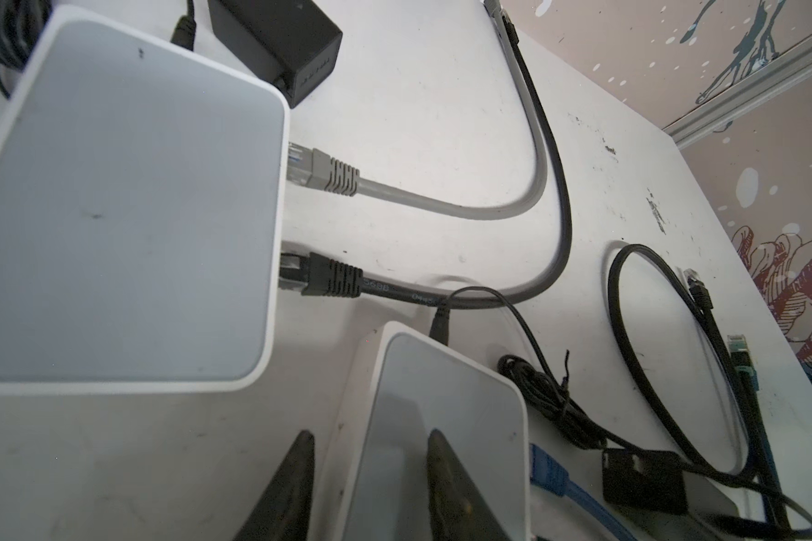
The displacement from the fingertips to the black adapter at (282, 37) in the end-effector frame is 3.6cm left, 11.1cm up and 10.0cm forward.
